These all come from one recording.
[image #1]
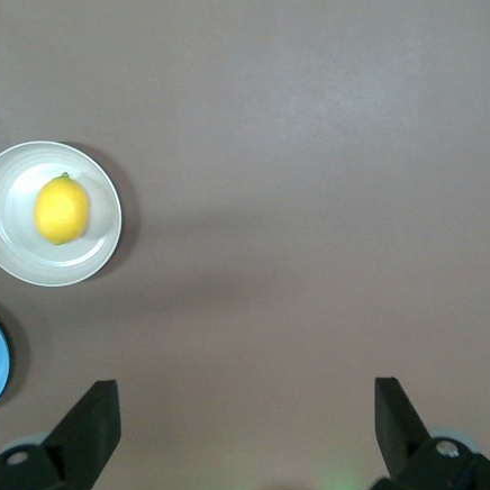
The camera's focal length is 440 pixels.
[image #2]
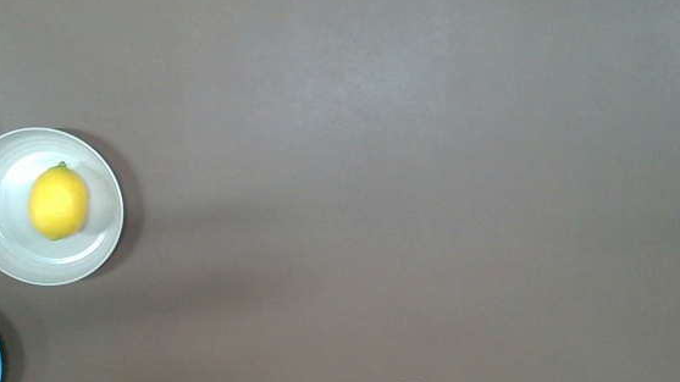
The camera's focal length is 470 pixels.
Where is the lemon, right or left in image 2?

left

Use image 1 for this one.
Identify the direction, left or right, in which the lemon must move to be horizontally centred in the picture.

right

